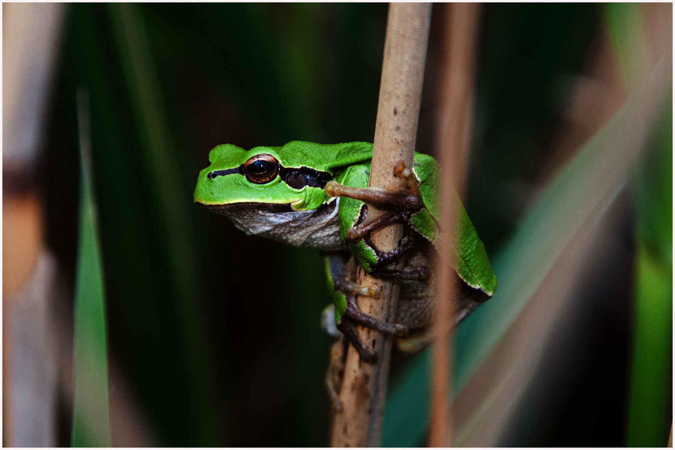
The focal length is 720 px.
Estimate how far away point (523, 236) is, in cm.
9.6
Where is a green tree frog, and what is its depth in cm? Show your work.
Pixel: (344, 230)
Edges: (211, 151), (484, 301)
Size in the image = sqrt((484 - 211)^2 + (301 - 151)^2) = 311 px
True size ≈ 3.7 cm
Depth = focal length * true size / size in the image = 720 * 3.7 / 311 = 8.6 cm
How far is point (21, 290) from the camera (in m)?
0.08
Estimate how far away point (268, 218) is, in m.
0.09
